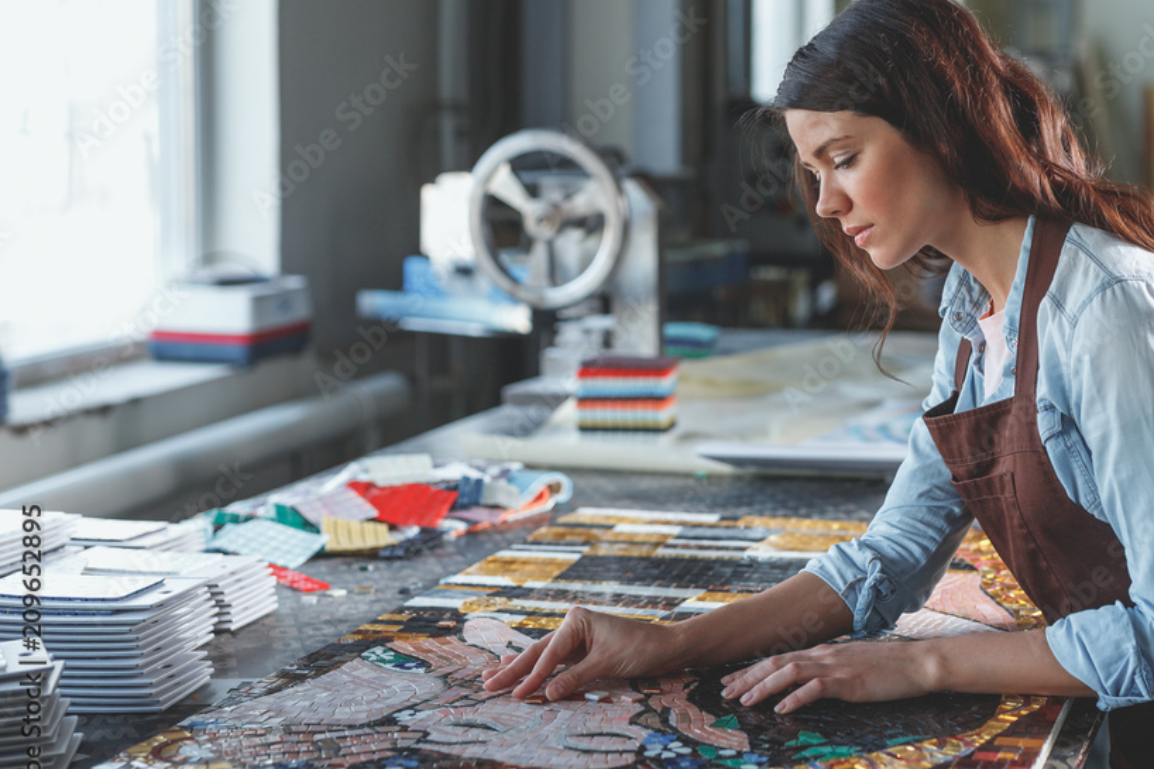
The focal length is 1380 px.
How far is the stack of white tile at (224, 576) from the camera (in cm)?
144.8
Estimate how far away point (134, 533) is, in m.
1.573
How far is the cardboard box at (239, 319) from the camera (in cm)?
314.5
